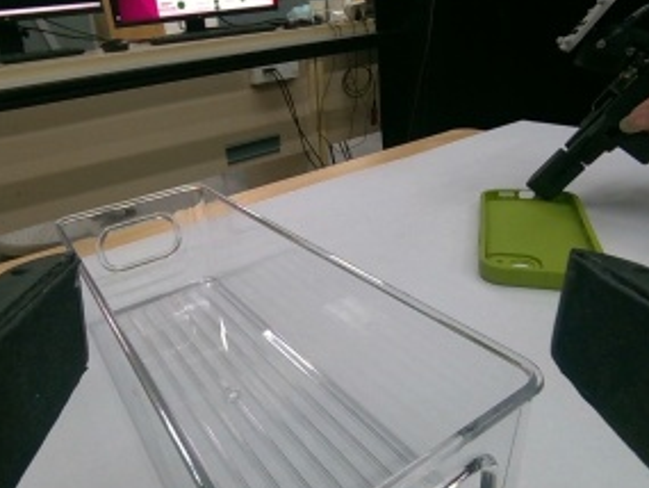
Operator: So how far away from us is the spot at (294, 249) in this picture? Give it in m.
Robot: 0.25 m.
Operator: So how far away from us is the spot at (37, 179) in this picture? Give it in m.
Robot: 1.27 m.
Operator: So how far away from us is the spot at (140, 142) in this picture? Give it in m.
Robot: 1.41 m.
